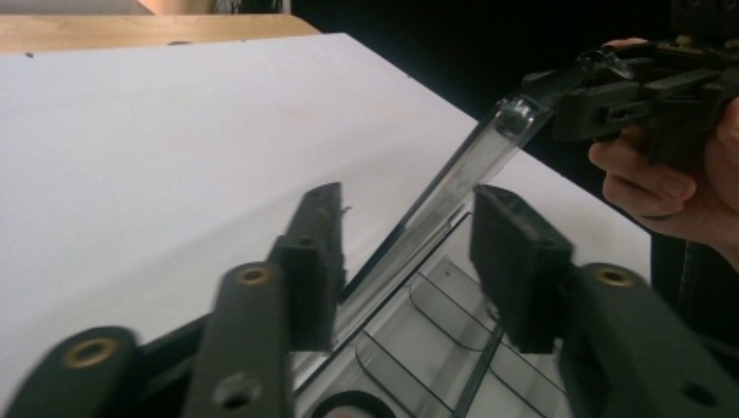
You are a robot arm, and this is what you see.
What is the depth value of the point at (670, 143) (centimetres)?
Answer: 21.9 centimetres, roughly.
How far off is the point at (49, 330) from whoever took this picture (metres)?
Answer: 0.159 metres.
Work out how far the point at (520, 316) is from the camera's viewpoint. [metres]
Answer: The camera is 0.078 metres from the point at (520, 316).
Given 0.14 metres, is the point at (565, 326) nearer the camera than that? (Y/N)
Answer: Y
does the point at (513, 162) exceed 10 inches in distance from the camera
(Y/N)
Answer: Y
